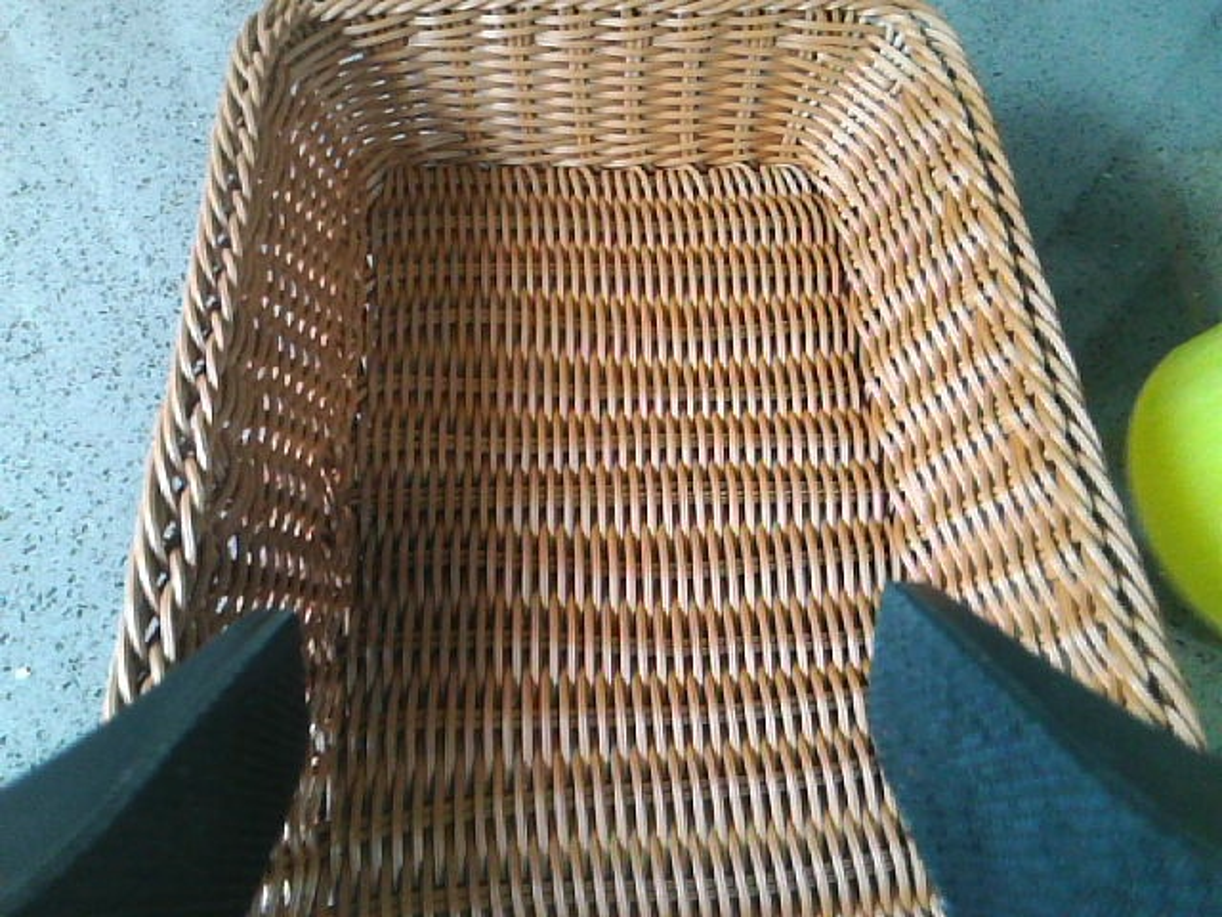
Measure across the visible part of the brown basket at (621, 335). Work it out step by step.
Physical size ≈ 24.3 cm
Edges: (151, 457), (1098, 457)
Apparent size = 1098 - 151 = 947 px
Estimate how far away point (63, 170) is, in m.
0.364
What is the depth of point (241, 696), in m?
0.087
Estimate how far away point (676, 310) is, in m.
0.331
